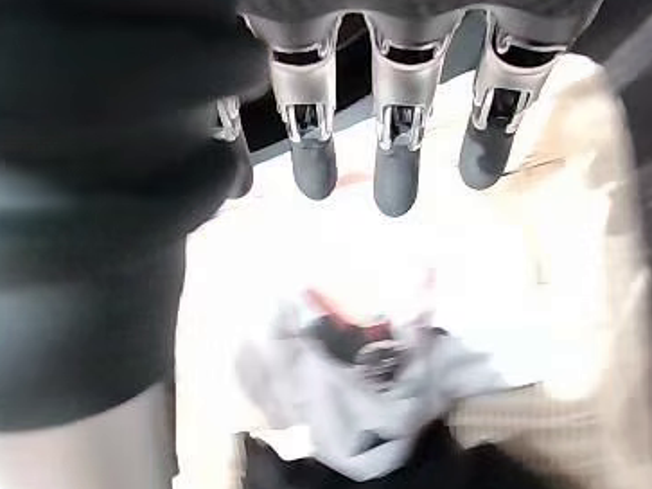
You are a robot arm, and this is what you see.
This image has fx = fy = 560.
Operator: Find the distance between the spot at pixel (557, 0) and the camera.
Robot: 8.9 centimetres or so.
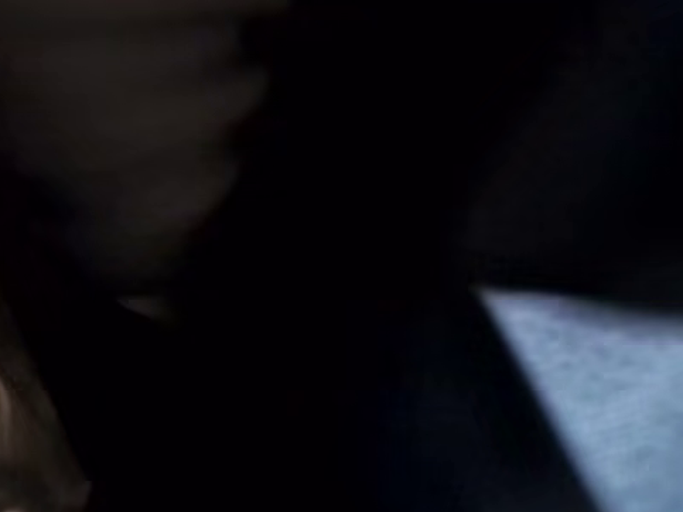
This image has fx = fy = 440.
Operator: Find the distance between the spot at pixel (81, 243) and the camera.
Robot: 11.5 centimetres or so.
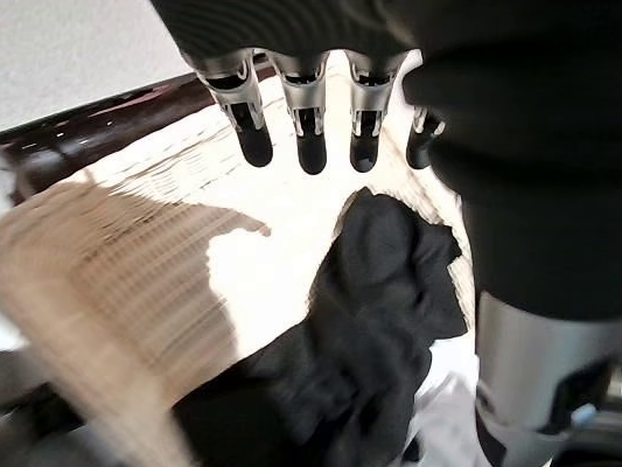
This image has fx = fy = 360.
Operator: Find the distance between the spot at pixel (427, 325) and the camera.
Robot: 32.3 centimetres or so.
